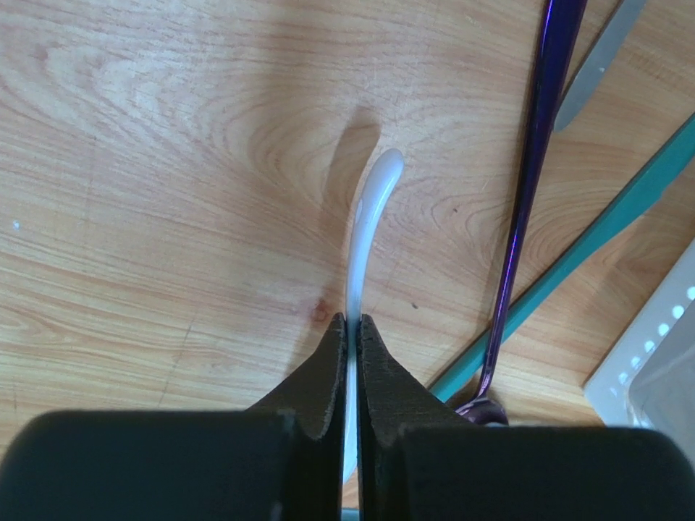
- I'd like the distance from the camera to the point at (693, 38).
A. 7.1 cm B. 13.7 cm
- B. 13.7 cm
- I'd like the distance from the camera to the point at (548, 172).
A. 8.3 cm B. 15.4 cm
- B. 15.4 cm
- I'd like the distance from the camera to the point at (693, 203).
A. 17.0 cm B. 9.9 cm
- A. 17.0 cm
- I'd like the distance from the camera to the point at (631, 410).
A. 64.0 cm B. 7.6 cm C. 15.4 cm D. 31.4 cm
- C. 15.4 cm
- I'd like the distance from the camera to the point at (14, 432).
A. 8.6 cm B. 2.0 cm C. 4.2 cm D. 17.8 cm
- D. 17.8 cm
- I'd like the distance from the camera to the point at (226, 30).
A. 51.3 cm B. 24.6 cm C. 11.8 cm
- C. 11.8 cm
